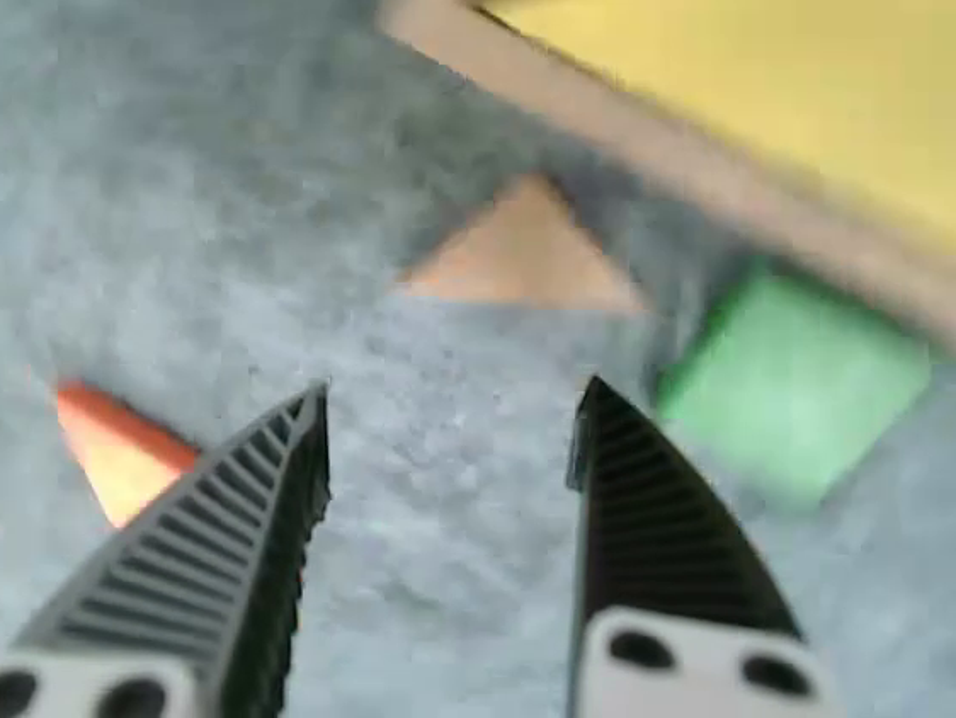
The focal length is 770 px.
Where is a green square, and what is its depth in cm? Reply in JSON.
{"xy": [786, 380], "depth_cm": 14.0}
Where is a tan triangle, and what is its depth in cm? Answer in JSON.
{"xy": [523, 250], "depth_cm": 14.6}
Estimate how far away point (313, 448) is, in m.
0.12
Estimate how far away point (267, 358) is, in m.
0.17
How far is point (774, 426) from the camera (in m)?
0.14
